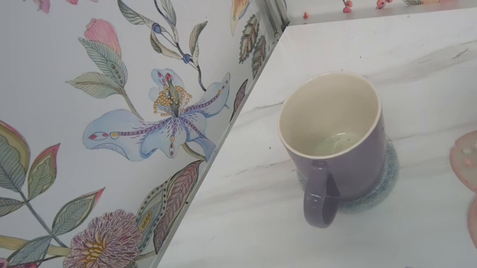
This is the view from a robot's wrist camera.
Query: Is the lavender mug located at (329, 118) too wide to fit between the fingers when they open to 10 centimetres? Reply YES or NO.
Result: NO
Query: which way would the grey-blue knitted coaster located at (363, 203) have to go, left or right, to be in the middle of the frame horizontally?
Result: left
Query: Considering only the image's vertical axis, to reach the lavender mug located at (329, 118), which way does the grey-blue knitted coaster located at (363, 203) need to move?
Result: up
